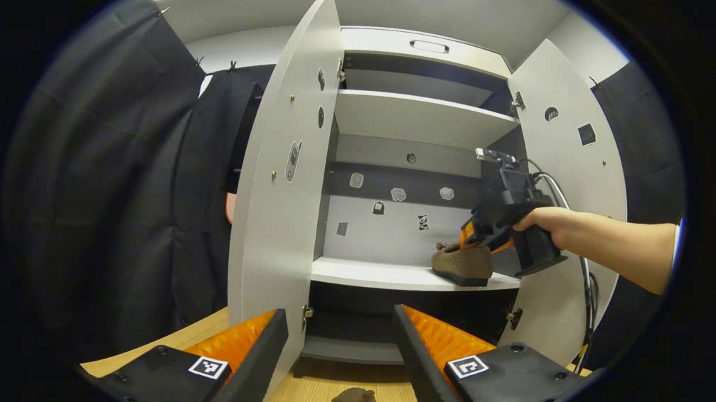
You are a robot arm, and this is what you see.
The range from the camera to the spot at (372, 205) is 0.708 metres.
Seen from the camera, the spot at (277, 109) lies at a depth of 0.182 metres.
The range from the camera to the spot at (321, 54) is 0.289 metres.
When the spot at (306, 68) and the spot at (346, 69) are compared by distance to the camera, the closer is the spot at (306, 68).
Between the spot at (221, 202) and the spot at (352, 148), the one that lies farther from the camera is the spot at (221, 202).
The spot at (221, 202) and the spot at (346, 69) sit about 0.799 metres from each other.
